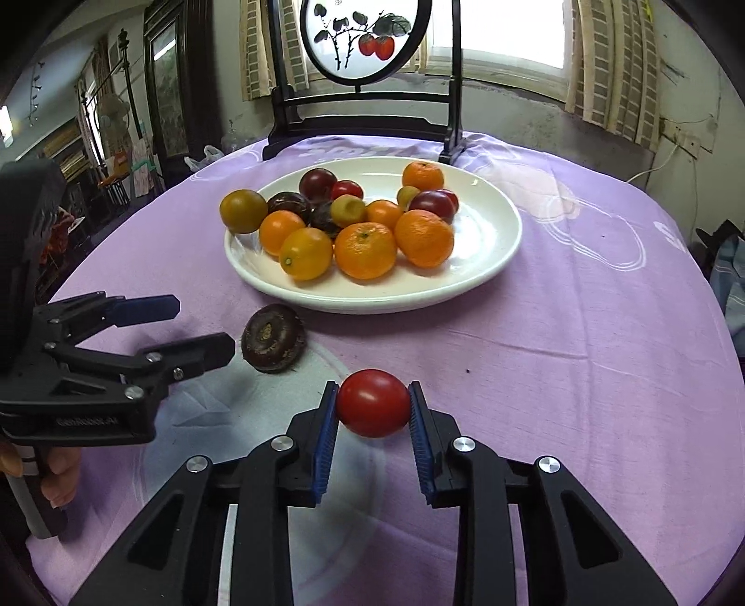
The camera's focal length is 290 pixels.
Seen from the camera, the orange tomato at (280, 223) lies at a depth of 20.3 cm.
To grasp the red tomato at (373, 407), the gripper must open about 2.9 cm.
When the red tomato at (373, 407) and the purple cloth are compared by camera distance, the farther is the purple cloth.
Measured in 3D, the distance from the red tomato at (373, 407) to the orange tomato at (280, 223) is 16.1 cm.
